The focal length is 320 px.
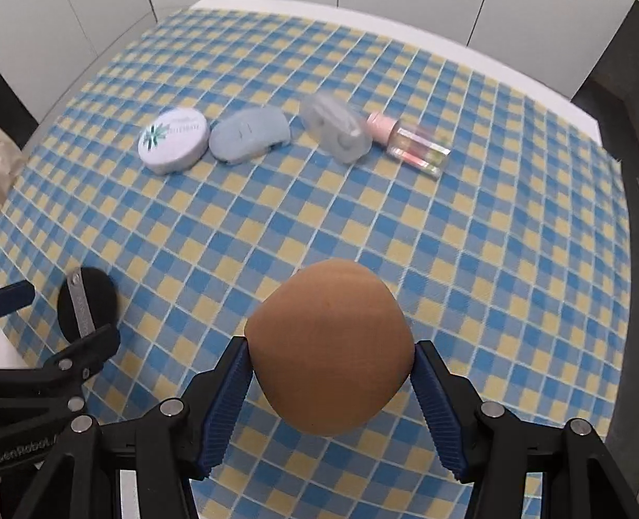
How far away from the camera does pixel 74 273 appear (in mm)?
170

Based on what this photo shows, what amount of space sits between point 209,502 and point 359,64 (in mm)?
348

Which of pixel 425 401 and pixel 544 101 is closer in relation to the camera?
pixel 425 401

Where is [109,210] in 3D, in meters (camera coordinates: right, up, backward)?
(-0.151, 0.037, -0.194)

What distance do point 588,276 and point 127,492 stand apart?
1.174 feet

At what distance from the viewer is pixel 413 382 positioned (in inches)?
4.50

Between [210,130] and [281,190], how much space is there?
0.08m

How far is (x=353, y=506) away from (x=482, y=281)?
152 mm

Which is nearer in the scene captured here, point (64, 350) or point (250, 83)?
point (64, 350)

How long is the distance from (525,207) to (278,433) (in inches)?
8.87

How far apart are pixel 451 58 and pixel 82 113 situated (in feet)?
1.27

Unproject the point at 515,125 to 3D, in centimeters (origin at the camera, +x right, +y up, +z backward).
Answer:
(17.7, 12.5, -23.5)

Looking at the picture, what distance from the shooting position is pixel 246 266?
0.18 meters

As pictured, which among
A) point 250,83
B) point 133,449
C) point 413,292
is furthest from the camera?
point 250,83

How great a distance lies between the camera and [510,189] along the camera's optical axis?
0.21 meters

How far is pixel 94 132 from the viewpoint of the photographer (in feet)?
0.74

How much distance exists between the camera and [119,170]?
207mm

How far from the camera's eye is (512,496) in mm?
43

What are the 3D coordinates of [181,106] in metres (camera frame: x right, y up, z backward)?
(-0.117, 0.131, -0.231)

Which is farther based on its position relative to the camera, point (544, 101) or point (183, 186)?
point (544, 101)

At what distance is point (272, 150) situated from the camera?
212 millimetres

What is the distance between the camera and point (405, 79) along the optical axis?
0.25m

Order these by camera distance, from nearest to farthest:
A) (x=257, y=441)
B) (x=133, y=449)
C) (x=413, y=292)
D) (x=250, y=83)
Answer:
1. (x=133, y=449)
2. (x=257, y=441)
3. (x=413, y=292)
4. (x=250, y=83)
